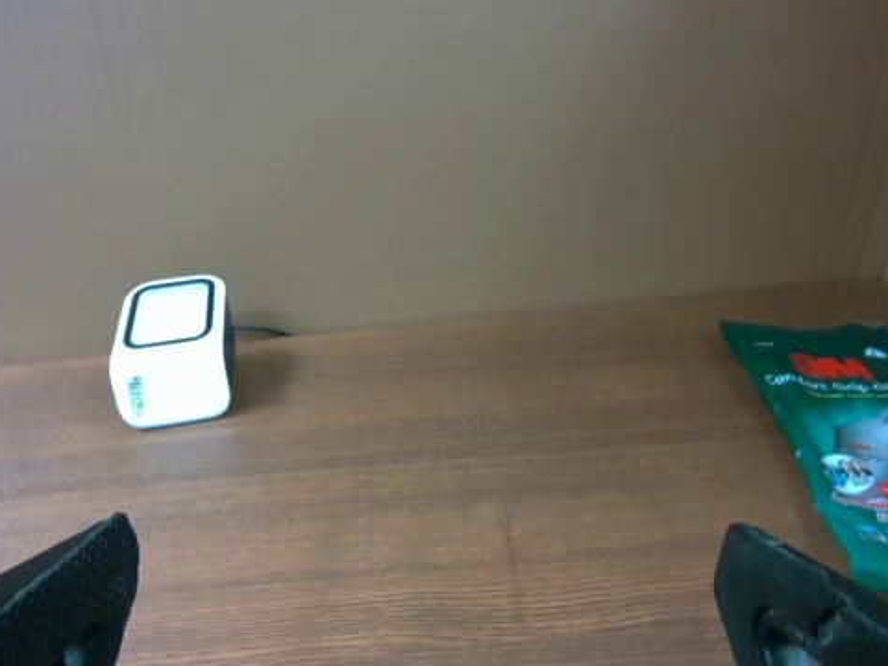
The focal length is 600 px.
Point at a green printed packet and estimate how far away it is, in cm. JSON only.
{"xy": [837, 378], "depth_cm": 46.0}
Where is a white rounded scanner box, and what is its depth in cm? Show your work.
Position in the image: (171, 363)
Edge pixels: (109, 360), (232, 343)
Size in the image = sqrt((232 - 109)**2 + (360 - 343)**2) = 124 px
True size ~ 9.6 cm
Distance from the camera = focal length * true size / size in the image = 600 * 9.6 / 124 = 46.5 cm
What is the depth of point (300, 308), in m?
0.631
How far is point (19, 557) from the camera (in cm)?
37.2
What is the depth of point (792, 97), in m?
0.576
